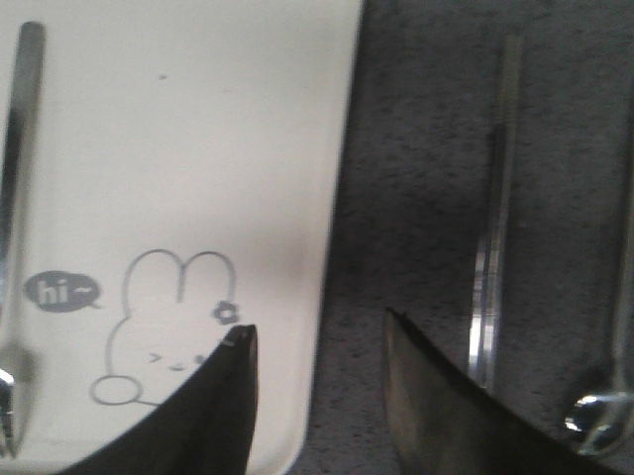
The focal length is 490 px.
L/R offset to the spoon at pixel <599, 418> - Right 14 cm.
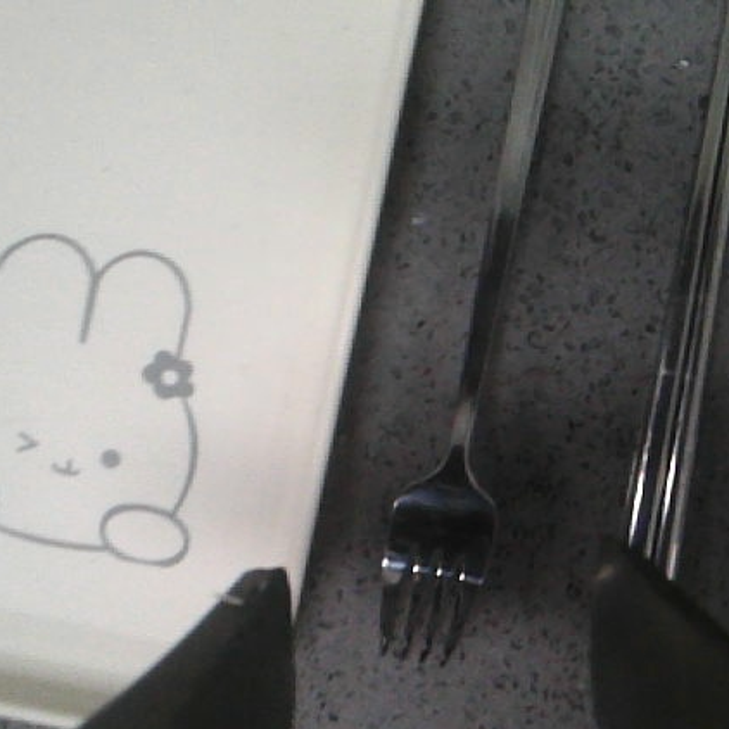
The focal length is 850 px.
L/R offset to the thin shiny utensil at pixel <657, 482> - Right 5 cm.
